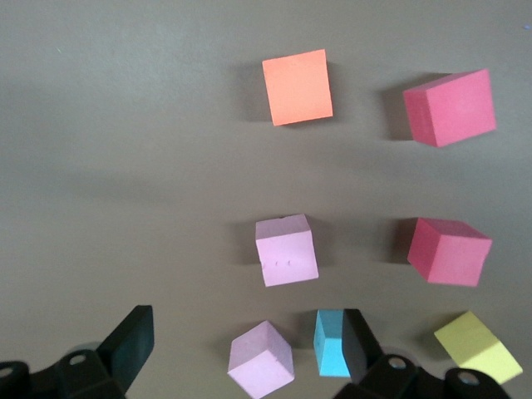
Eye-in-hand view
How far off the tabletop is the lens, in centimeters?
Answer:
It's 38.9cm up.
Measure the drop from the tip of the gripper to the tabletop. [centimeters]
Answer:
The drop is 25.0cm.
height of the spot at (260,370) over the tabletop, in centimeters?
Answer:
It's 6.3cm up.
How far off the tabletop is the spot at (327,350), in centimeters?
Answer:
It's 6.0cm up.
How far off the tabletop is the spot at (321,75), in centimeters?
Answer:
It's 6.0cm up.
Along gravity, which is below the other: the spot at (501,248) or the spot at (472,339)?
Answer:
It's the spot at (501,248).
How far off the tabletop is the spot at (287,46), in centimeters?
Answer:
It's 0.0cm up.
